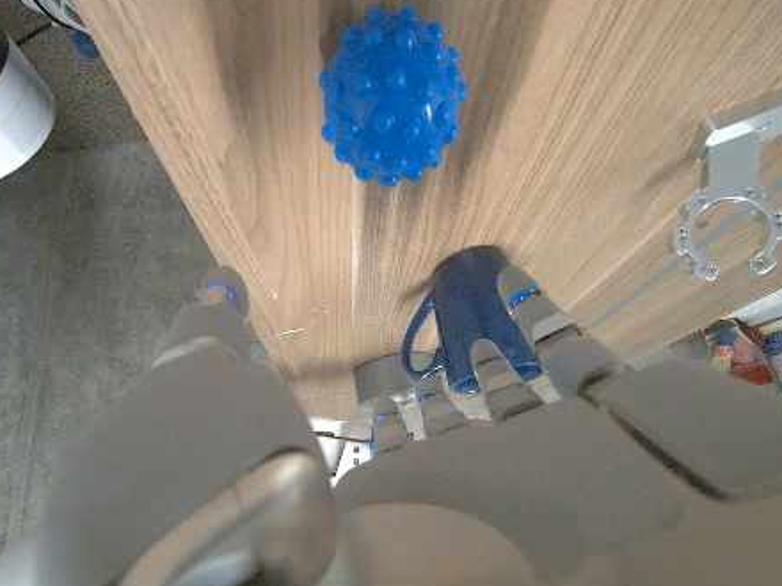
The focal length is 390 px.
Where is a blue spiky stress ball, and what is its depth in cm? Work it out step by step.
Pixel: (395, 95)
Edge pixels: (331, 66), (459, 132)
Apparent span = √((459 - 331)² + (132 - 66)²) = 144 px
Real span ≈ 5.7 cm
Depth = focal length · real span / apparent span = 390 · 5.7 / 144 = 15.4 cm
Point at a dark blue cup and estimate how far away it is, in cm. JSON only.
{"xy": [461, 322], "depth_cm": 32.3}
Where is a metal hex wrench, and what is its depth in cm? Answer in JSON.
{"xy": [742, 199], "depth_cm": 24.9}
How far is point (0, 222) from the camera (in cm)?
114.3
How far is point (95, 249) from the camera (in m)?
1.12
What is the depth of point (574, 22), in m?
0.18
